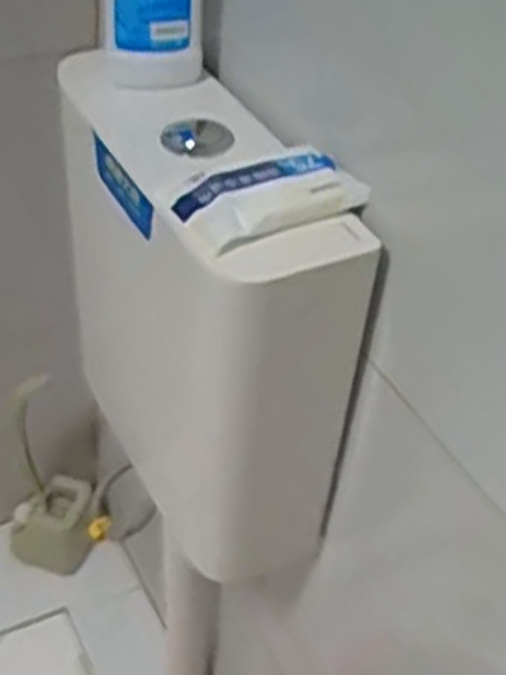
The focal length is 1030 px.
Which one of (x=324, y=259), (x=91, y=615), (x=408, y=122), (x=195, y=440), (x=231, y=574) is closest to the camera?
(x=324, y=259)

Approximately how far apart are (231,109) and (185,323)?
0.761 feet

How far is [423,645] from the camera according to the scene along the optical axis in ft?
4.351

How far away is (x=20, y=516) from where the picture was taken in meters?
1.632

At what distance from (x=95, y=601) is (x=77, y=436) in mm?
257

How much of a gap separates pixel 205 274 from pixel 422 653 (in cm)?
79.9

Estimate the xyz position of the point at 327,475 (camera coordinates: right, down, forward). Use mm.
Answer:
(63, 117, 882)

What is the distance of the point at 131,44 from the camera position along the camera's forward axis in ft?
2.795

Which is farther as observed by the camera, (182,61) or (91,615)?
(91,615)

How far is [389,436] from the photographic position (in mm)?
861

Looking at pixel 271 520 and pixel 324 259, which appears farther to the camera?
pixel 271 520

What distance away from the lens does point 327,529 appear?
37.26 inches

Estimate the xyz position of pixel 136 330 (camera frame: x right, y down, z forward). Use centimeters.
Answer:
(-9.6, -0.6, 84.2)

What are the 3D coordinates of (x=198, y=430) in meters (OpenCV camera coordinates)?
(-0.047, 0.078, 0.871)

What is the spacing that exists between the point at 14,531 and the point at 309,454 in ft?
2.960

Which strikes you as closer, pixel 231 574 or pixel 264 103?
pixel 264 103

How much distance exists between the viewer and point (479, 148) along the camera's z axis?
80.0 centimetres

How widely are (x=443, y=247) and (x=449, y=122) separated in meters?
0.098

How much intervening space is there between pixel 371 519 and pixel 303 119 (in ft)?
1.178

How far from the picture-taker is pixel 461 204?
0.811 metres

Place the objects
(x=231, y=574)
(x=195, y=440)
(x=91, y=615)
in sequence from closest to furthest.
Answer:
(x=195, y=440)
(x=231, y=574)
(x=91, y=615)

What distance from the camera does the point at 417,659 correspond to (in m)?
1.318

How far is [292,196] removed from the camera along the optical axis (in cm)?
71.7
